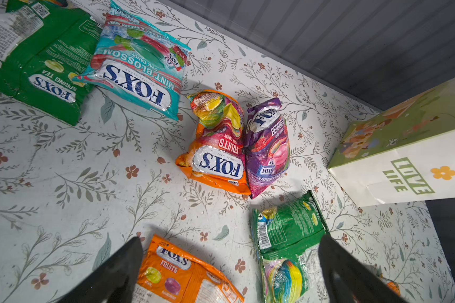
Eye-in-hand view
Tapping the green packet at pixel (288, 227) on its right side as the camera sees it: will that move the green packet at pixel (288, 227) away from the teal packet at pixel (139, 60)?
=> no
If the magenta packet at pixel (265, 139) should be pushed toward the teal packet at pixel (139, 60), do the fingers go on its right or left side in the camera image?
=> right
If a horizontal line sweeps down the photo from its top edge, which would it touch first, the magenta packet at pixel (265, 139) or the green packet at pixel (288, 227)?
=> the magenta packet
